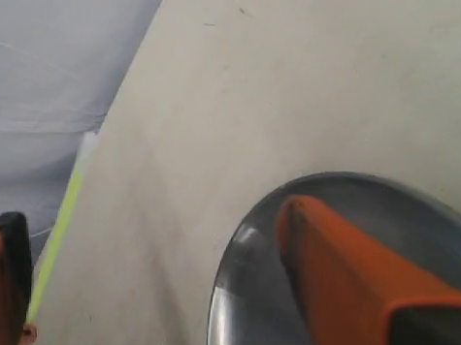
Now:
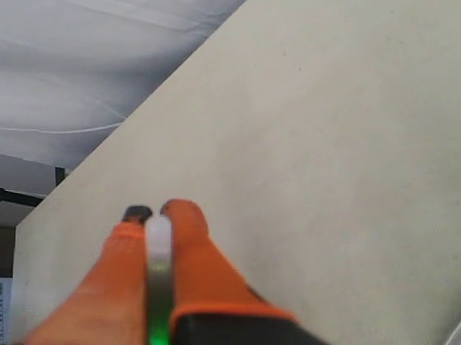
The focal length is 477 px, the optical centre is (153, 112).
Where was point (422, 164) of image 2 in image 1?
[202, 181]
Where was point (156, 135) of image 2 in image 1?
[78, 220]
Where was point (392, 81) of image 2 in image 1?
[183, 131]
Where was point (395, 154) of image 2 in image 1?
[191, 180]
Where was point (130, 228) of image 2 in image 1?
on the gripper
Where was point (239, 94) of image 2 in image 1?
[117, 169]
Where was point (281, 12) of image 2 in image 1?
[130, 100]
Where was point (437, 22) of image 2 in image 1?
[195, 85]
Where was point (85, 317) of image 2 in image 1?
on the gripper
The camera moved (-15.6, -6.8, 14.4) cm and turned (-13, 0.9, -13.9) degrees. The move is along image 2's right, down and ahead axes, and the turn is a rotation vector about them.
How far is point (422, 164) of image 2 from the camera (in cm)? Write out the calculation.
In image 1: (202, 181)
Lens distortion: small
Without the rotation = (202, 181) rotated by (13, -0.9, 13.9) degrees = (189, 82)
Shift in x = 189 - 422 = -233 px
Pixels from centre = 189 - 153 = 36 px
Depth = (focal length * move right - pixels from centre * move ahead) / shift = (477 * (-15.6) - 36 * 14.4) / (-233) = (-7441.2 - 518.4) / (-233) = -7959.6 / (-233) = 34.2 cm
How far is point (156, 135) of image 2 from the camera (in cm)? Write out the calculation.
In image 1: (78, 220)
Lens distortion: small
Without the rotation = (78, 220) rotated by (13, -0.9, 13.9) degrees = (62, 90)
Shift in x = 62 - 156 = -94 px
Pixels from centre = 62 - 153 = -91 px
Depth = (focal length * move right - pixels from centre * move ahead) / shift = (477 * (-15.6) - (-91) * 14.4) / (-94) = (-7441.2 - (-1310.4)) / (-94) = -6130.8 / (-94) = 65.2 cm
